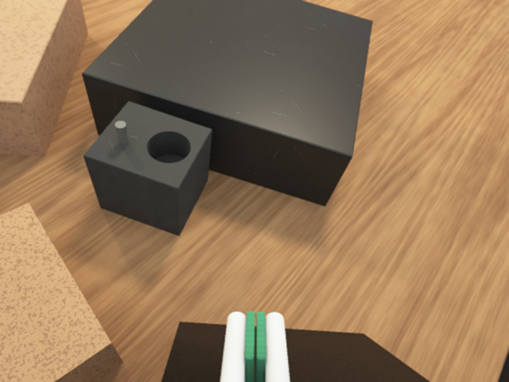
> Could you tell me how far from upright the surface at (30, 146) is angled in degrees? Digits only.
0
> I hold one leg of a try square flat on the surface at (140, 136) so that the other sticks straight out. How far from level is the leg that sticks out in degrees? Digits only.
90
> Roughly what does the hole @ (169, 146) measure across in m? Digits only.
0.03
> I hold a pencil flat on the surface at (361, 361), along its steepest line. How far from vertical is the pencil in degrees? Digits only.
31
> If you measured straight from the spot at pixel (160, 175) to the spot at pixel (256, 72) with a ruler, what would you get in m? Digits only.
0.12
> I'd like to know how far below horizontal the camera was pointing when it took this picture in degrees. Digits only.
53
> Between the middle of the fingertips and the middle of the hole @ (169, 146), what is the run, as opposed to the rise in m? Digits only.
0.14
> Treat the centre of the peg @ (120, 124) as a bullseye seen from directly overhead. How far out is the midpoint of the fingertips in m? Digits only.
0.15
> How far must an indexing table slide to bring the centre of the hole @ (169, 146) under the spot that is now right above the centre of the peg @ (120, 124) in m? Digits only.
0.03
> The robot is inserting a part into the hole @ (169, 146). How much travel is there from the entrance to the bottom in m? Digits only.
0.02
